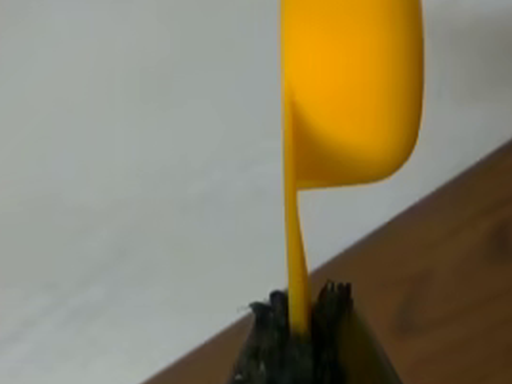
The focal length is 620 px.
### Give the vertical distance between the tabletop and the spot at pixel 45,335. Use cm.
Roughly 11.9 cm.

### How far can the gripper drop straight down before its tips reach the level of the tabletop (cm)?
Roughly 33.9 cm.

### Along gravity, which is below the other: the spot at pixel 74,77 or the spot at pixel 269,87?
The spot at pixel 269,87.

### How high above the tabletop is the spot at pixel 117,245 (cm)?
Roughly 15.2 cm.

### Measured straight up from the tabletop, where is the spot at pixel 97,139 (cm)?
Roughly 23.2 cm.

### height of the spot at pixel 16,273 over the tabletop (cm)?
Roughly 18.6 cm.

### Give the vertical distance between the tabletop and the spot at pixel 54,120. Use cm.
Roughly 26.3 cm.

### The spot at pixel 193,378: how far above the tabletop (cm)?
Roughly 0.0 cm.

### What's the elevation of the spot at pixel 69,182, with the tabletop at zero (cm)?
Roughly 22.0 cm.

